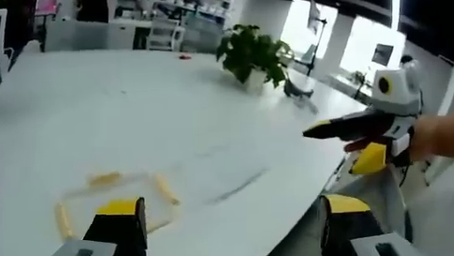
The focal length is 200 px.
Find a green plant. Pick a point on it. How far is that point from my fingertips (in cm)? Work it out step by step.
Where the fingertips would meet: at (229, 182), depth ≈ 12.4 cm
Green plant: at (248, 51), depth ≈ 82.7 cm
Ahead = object depth − fingertip depth = 82.7 − 12.4 = 70.3 cm
Right of the fingertips ≈ 6.6 cm
Down from the fingertips ≈ -28.4 cm
Distance = √(ahead² + right² + down²) = √(70.3² + 6.6² + (-28.4)²) = 76.1 cm
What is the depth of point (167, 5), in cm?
427.2
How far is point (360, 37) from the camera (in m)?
4.575
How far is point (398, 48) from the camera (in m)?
3.797
